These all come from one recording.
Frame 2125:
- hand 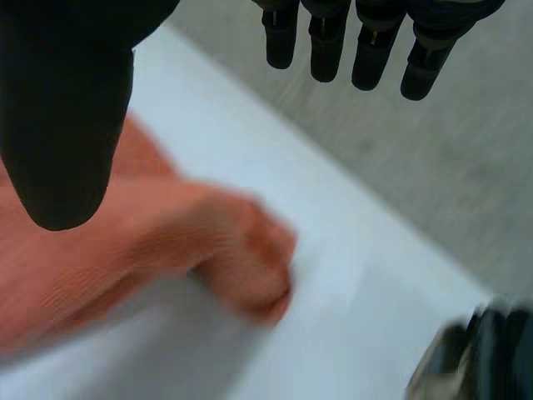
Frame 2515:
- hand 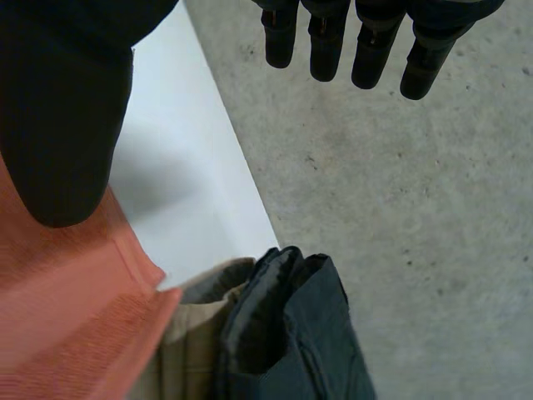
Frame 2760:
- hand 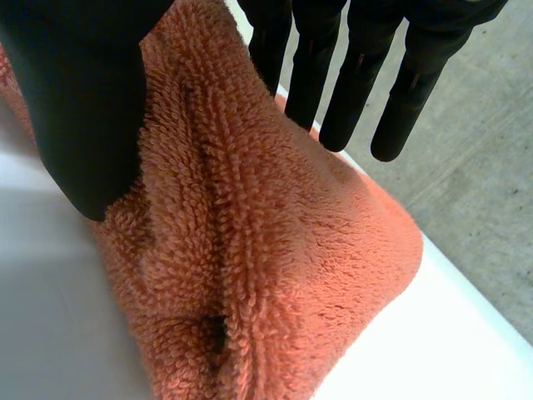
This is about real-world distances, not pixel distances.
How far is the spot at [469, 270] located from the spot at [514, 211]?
roughly 12.0 cm

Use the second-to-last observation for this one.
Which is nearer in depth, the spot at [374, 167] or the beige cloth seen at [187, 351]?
The nearer one is the beige cloth seen at [187, 351].

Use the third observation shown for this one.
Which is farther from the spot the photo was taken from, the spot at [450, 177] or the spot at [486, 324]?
The spot at [450, 177] is more distant.

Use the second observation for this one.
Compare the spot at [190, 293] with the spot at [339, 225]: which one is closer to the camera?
the spot at [190, 293]

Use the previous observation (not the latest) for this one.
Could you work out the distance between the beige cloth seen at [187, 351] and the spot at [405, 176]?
About 46.4 cm.

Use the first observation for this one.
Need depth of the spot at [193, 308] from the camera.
26.7 cm.

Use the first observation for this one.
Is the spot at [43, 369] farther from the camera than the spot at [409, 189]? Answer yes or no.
no

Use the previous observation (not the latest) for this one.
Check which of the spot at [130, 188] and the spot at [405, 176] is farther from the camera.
the spot at [405, 176]

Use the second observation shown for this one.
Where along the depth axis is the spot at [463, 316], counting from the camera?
Roughly 57.4 cm.

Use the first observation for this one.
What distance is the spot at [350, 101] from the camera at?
The depth is 64.9 cm.

